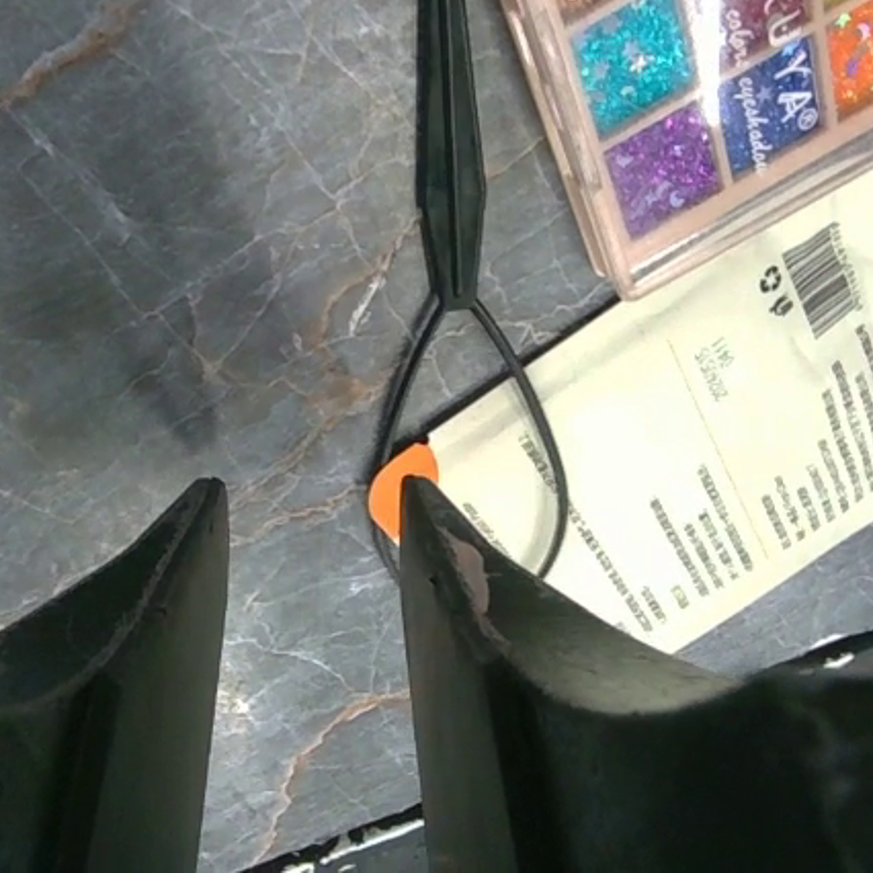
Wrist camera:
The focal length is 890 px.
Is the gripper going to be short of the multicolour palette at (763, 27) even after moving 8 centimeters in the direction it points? No.
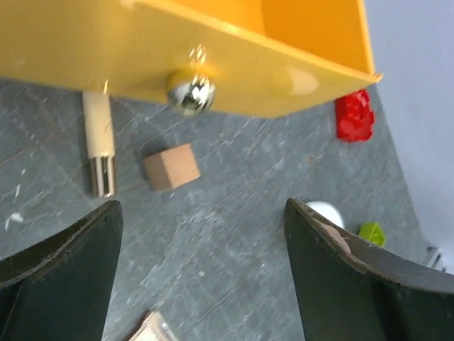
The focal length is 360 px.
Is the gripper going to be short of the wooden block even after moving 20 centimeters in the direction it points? No.
